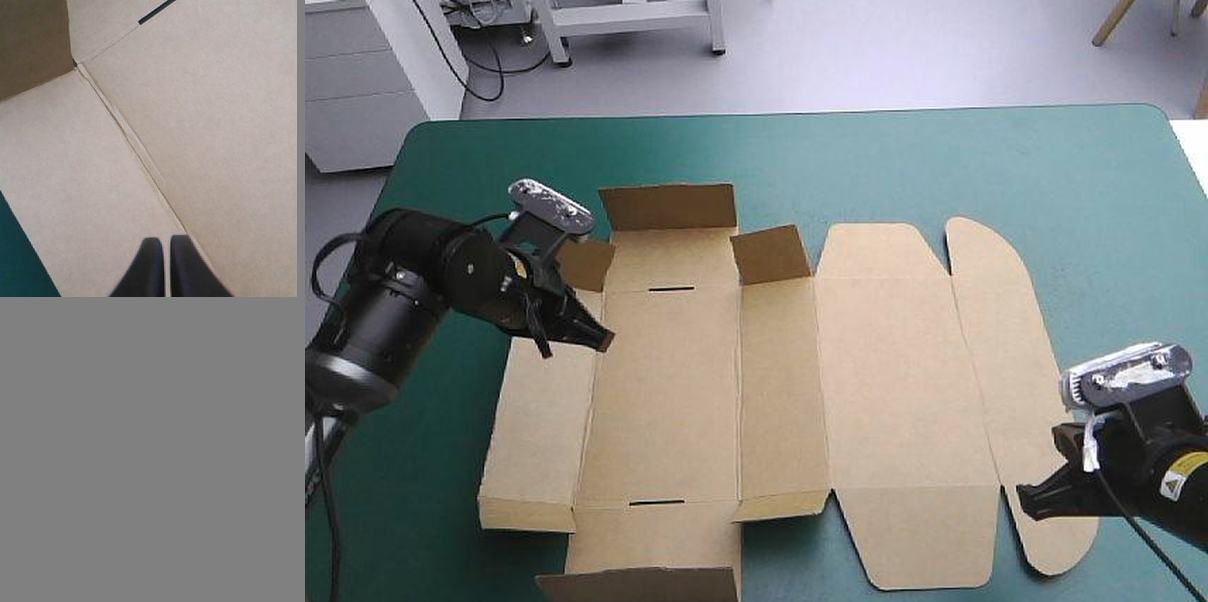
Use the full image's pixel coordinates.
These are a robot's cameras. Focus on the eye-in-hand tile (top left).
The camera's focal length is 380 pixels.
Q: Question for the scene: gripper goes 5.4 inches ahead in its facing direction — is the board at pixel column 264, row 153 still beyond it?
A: yes
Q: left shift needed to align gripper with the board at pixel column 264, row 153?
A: no
